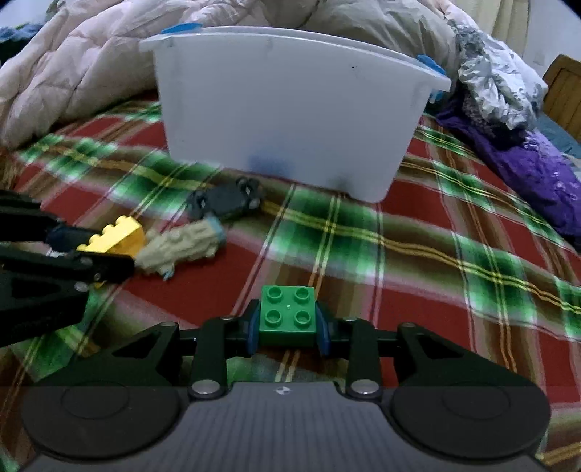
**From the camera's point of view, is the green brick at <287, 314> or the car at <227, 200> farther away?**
car

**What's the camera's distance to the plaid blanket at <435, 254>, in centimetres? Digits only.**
20

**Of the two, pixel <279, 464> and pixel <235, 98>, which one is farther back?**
pixel <235, 98>

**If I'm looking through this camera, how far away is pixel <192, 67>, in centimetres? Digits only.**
18

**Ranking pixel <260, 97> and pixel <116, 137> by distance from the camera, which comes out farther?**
pixel <116, 137>

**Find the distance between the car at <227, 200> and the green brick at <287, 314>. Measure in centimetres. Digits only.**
11

